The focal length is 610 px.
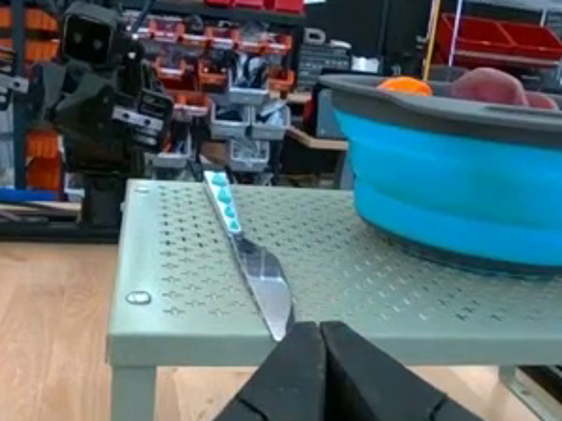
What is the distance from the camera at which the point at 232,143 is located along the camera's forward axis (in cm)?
237.4

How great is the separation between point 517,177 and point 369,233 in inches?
3.92

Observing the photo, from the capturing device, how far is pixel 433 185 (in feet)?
0.916

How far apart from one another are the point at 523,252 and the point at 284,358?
0.740ft

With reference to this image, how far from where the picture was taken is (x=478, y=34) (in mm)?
4878

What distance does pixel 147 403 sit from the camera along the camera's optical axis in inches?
8.10

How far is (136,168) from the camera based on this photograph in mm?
721

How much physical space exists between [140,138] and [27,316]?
0.194 meters

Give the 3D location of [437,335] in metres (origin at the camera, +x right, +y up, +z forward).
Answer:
(0.056, -0.046, 0.222)

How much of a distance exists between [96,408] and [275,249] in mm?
202

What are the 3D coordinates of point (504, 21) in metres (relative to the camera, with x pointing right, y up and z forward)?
(1.748, 1.476, 4.934)

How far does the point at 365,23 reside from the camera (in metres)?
4.966

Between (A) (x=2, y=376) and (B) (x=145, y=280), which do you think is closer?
(B) (x=145, y=280)

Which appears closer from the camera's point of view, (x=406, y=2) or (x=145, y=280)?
(x=145, y=280)

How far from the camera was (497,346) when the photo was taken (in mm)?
227

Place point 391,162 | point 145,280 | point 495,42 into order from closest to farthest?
1. point 145,280
2. point 391,162
3. point 495,42

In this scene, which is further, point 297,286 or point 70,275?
point 70,275

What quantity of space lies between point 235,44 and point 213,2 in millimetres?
165

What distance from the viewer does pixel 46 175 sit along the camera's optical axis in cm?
262.1

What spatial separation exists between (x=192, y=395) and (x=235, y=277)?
0.712 feet

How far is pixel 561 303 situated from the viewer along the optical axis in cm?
26.9

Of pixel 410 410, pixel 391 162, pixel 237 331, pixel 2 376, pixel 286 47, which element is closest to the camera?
pixel 410 410

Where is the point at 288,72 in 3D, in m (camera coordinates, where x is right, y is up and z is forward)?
(0.026, 0.538, 2.426)
